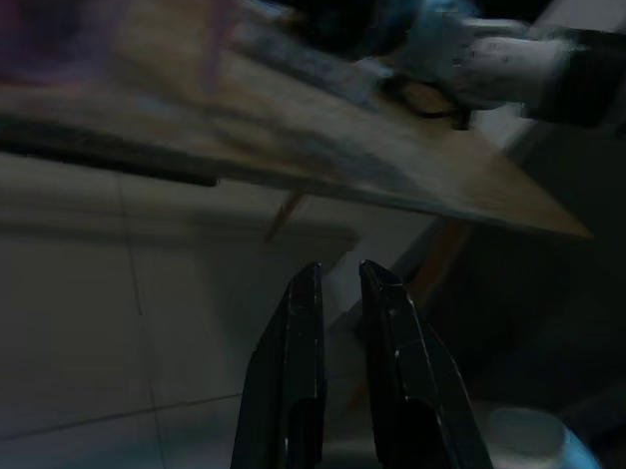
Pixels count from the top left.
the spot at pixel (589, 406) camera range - 94.7 centimetres.
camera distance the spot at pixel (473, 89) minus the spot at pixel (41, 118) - 8.3 centimetres.
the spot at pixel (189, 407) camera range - 93.5 centimetres.
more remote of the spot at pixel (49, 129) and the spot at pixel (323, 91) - The spot at pixel (323, 91).
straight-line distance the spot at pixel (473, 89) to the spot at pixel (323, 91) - 23.8 centimetres.
